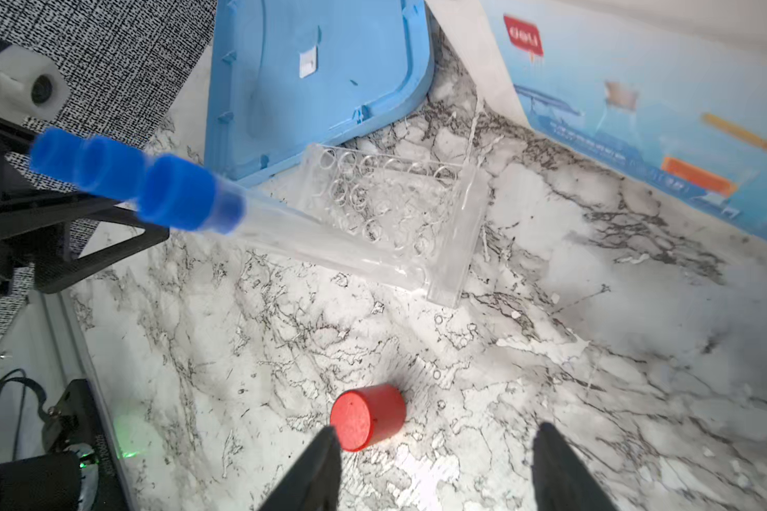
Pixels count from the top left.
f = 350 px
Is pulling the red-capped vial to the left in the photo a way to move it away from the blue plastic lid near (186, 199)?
No.
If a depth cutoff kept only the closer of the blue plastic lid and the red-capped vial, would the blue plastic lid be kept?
Yes.
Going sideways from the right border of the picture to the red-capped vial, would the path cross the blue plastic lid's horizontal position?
No.
